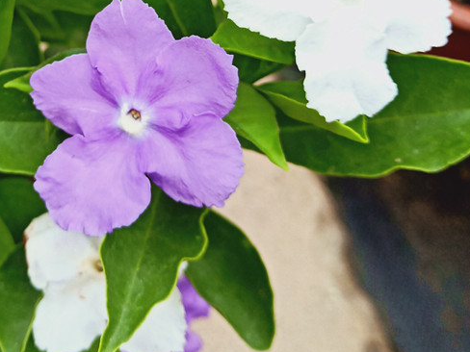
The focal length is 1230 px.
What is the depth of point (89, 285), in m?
0.252
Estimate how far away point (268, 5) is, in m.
0.224
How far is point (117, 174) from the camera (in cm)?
22.1
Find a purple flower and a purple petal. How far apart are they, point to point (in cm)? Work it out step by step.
Purple flower: at (137, 121), depth ~ 22.7 cm
Purple petal: at (93, 184), depth ~ 21.9 cm
Difference in the image plane ~ 1.3 cm
Depth difference = 22.7 - 21.9 = 0.8 cm
Total distance = sqrt(difference in the image plane**2 + depth difference**2) = sqrt(1.3**2 + 0.8**2) = 1.5 cm
